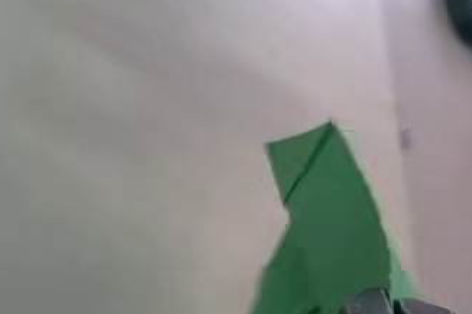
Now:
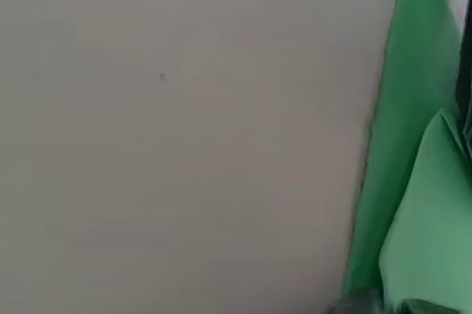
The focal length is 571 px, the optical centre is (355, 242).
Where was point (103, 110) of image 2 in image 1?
out of view
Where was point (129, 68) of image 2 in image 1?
out of view
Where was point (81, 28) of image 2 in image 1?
out of view
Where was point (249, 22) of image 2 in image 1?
out of view
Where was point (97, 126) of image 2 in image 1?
out of view
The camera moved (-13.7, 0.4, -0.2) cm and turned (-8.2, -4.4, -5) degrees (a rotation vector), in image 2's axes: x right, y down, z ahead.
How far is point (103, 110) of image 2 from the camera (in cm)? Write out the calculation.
In image 1: out of view, so can't triangulate
Depth by eye ≈ 8.9 cm
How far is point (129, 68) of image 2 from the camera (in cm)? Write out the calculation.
In image 1: out of view, so can't triangulate
Depth by eye ≈ 9.4 cm
